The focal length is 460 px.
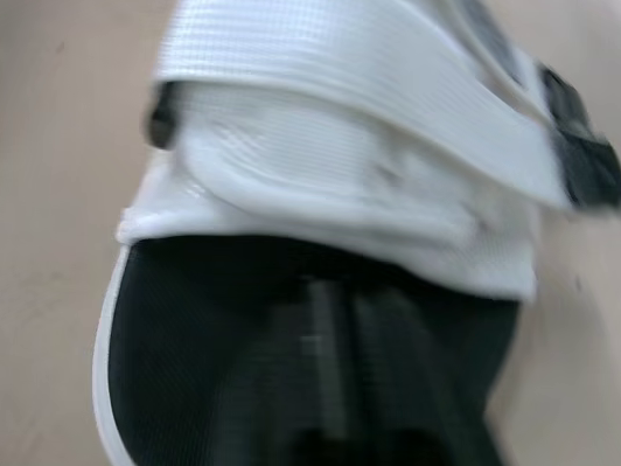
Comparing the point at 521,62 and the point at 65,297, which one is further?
the point at 521,62

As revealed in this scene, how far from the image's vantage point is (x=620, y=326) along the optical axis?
0.144 metres

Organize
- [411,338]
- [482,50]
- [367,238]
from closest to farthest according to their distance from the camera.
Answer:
1. [411,338]
2. [367,238]
3. [482,50]

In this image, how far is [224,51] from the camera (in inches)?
3.20

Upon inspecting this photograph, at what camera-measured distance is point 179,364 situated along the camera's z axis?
8.6 cm

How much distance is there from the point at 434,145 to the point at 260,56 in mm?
38

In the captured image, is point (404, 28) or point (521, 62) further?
point (521, 62)

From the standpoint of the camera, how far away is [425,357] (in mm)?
66

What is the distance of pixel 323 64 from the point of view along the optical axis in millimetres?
82

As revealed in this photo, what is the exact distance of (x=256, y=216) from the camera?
8.5cm

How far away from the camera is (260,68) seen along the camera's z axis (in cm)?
8.1

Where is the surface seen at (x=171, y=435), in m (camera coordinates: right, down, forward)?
(-0.026, 0.038, 0.083)

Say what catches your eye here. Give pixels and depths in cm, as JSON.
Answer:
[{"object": "sandal", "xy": [357, 173], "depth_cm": 8.6}]

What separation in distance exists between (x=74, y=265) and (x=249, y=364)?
0.063 meters

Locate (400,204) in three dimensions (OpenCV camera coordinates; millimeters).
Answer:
(18, -5, 91)

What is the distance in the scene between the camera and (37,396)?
0.095 m

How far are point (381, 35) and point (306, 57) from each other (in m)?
0.017

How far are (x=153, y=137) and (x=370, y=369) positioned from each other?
61 millimetres
